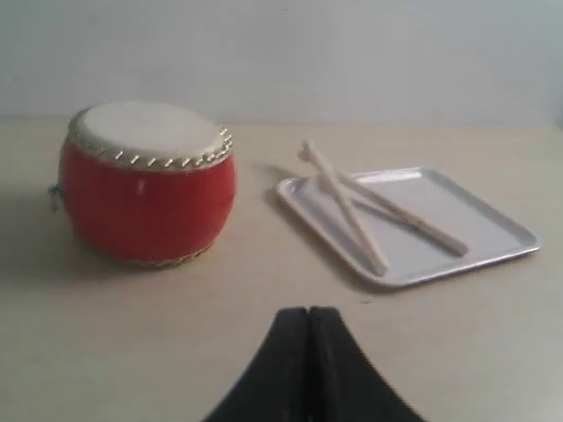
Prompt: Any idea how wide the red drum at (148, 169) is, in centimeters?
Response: Maybe 13 cm.

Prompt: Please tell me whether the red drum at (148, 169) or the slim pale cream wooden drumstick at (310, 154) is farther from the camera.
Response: The slim pale cream wooden drumstick is the farther one.

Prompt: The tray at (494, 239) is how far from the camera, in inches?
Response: About 23 in.

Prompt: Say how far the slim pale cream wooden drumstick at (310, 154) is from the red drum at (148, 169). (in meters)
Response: I'd say 0.28 m.

